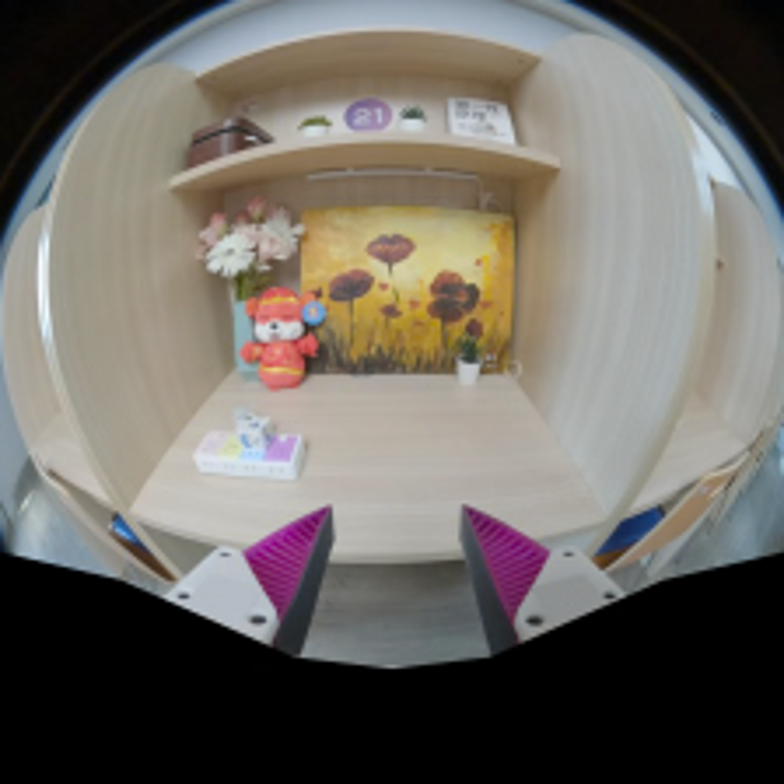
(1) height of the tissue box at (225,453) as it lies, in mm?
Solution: 38 millimetres.
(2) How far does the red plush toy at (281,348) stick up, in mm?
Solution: 207 millimetres.
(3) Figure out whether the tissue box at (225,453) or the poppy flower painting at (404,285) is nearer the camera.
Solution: The tissue box.
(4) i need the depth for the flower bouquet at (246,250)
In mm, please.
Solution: 551 millimetres.
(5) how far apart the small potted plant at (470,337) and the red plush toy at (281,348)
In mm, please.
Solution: 437 millimetres.
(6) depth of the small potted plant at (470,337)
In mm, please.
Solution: 706 millimetres.
